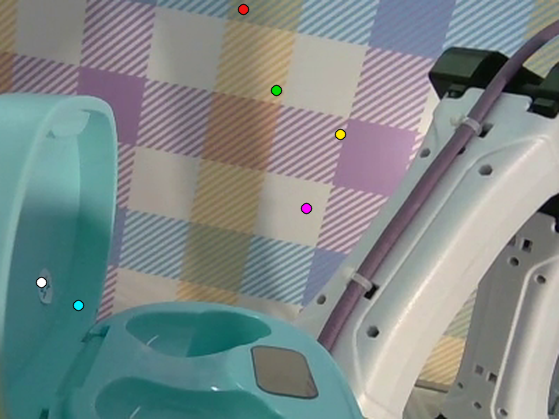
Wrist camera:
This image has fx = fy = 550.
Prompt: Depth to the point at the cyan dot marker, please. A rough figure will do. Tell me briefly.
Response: Roughly 4 in.

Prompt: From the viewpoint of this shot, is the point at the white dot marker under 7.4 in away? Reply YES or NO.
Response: YES

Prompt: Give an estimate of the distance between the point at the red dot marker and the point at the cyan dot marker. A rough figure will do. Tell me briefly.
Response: roughly 26 in

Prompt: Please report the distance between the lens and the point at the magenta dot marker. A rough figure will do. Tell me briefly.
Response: The depth is 30 in.

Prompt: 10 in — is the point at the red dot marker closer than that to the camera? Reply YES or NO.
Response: NO

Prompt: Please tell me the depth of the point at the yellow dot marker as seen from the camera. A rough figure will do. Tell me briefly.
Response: 29 in.

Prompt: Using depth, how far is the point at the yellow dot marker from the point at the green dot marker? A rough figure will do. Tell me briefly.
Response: Roughly 4 in in a straight line.

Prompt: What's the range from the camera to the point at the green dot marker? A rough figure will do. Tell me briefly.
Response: I'd estimate 28 in.

